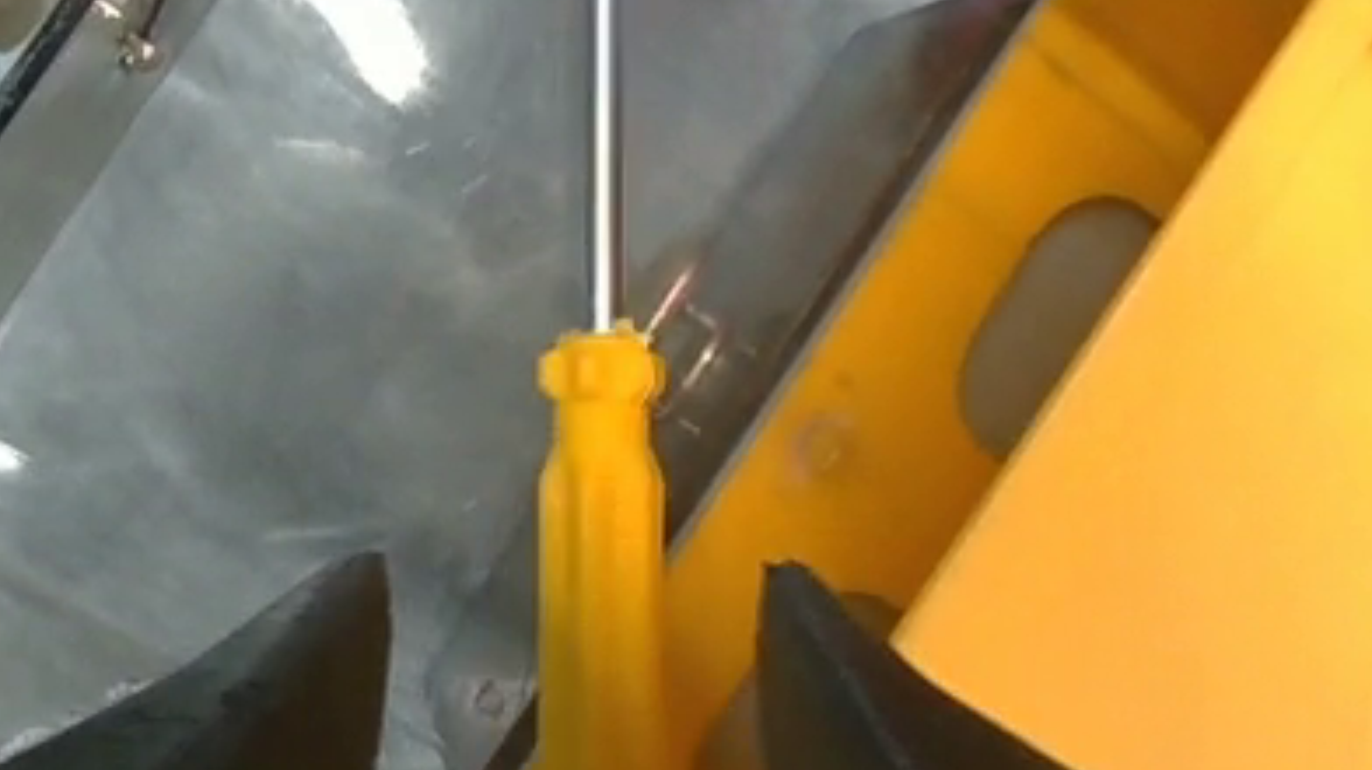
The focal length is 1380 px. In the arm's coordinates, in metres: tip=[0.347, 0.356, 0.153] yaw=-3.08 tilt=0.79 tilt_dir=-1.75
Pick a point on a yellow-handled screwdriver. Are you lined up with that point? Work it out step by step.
Yellow-handled screwdriver: at (596, 533)
Where the gripper would land if lowered straight down: (443, 437)
Error right in the image ≈ 0.011 m
Error up in the image ≈ -0.001 m
Image right, in the arm's axes = (cos(yaw), sin(yaw)) = (cos(-3.08), sin(-3.08)) = (-0.998, -0.062)
Image up, in the arm's axes = (-sin(yaw), cos(yaw)) = (0.062, -0.998)
Move = error right × image right + error up × image up = 0.011 × (-0.998, -0.062) + (-0.001) × (0.062, -0.998) = (-0.011, 0.000) m
New position = tip + move = (0.347, 0.356) + (-0.011, 0.000) = (0.336, 0.356) m
Distance to move = √((-0.011)² + 0.000²) = 0.011 m
Lined up (within 0.02 m)? 0.011 < 0.02, so yes
